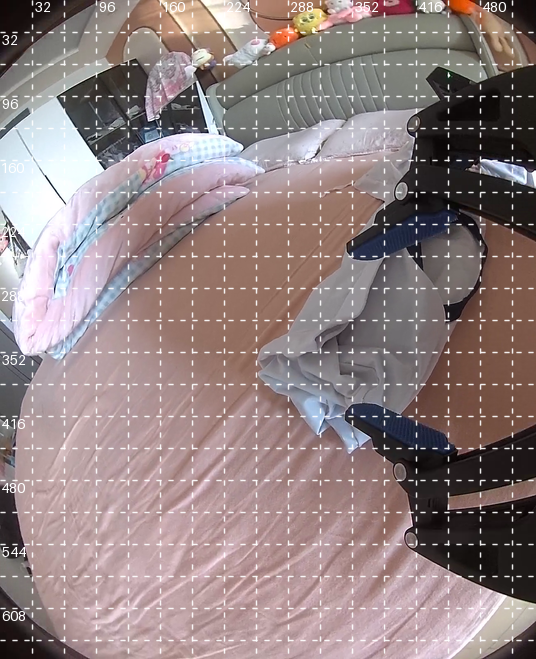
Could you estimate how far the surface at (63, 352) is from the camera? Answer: The depth is 59.5 centimeters.
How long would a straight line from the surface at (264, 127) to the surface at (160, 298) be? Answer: roughly 119.2 centimeters
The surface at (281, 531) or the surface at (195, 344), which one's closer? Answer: That would be the surface at (281, 531).
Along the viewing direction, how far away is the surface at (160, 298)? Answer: Looks like 47.5 centimeters.
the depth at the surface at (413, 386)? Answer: The surface at (413, 386) sits about 14.1 centimeters away.
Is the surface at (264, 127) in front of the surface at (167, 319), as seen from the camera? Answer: no
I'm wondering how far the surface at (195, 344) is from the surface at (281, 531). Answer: Roughly 25.2 centimeters in a straight line.
